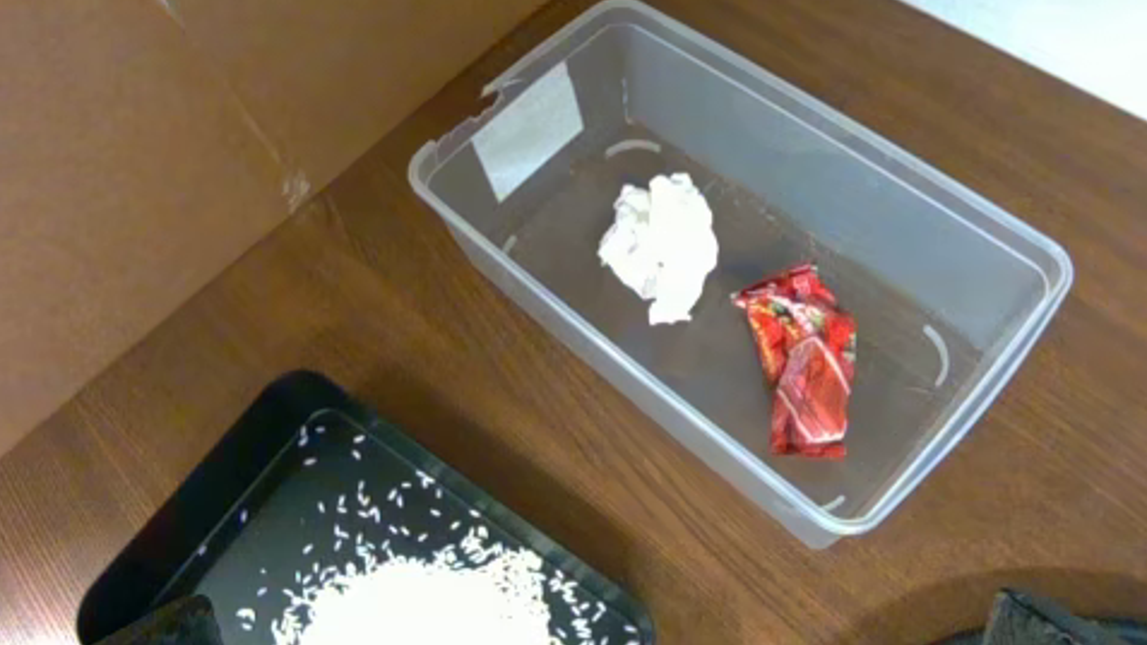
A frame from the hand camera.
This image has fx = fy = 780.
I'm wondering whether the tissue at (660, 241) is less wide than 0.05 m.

No

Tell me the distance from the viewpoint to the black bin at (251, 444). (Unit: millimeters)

Around 451 mm

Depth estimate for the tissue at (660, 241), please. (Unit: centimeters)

Around 48.4 cm

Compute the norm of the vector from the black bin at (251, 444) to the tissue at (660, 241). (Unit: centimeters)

Around 27.0 cm

